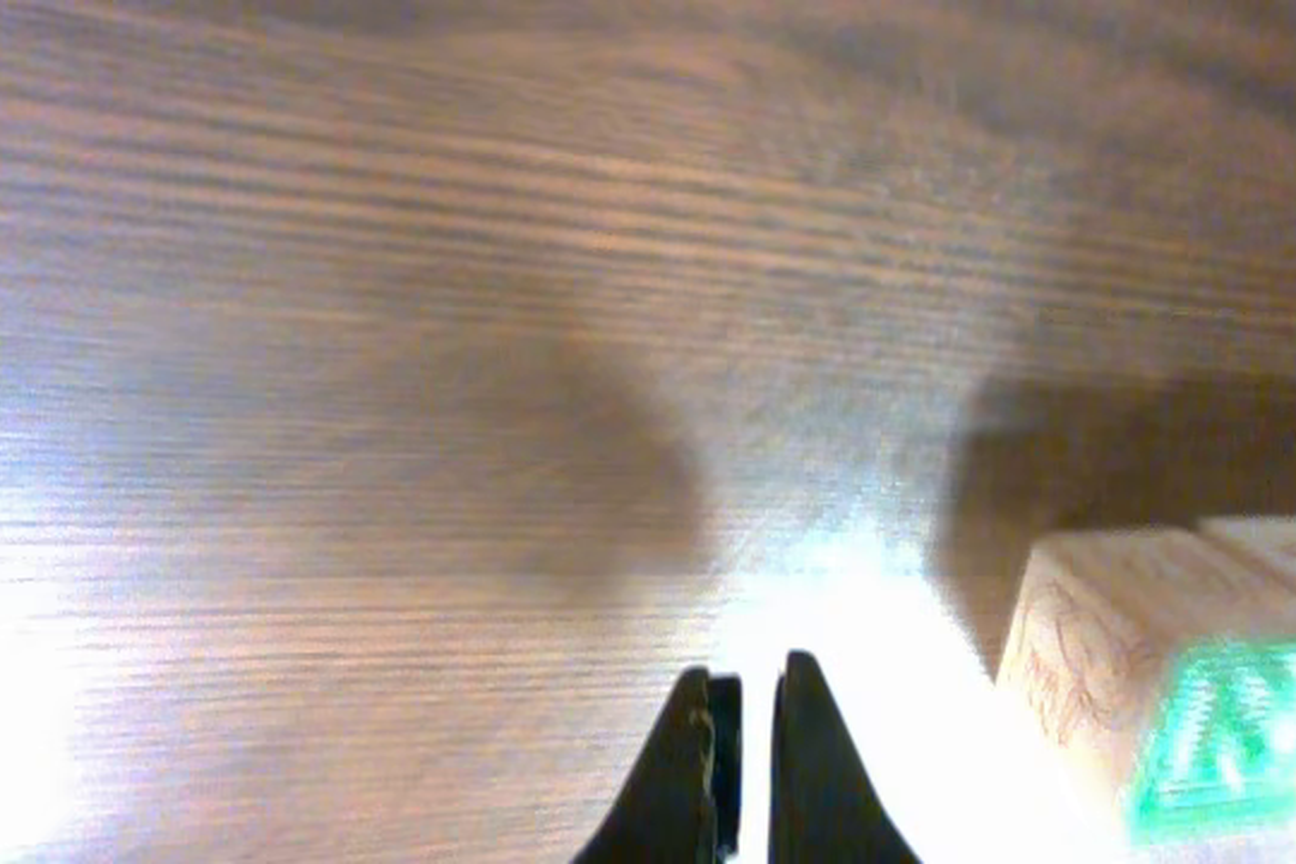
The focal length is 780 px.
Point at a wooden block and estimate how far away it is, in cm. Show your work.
Position in the image: (1129, 591)
Opposite edges: (1030, 711), (1229, 558)
Size in the image = √((1229 - 1030)² + (711 - 558)²) = 251 px
Actual size ≈ 3.7 cm
Depth = focal length · actual size / size in the image = 780 · 3.7 / 251 = 11.5 cm
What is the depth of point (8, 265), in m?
0.076
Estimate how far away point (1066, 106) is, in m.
0.097
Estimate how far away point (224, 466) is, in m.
0.087
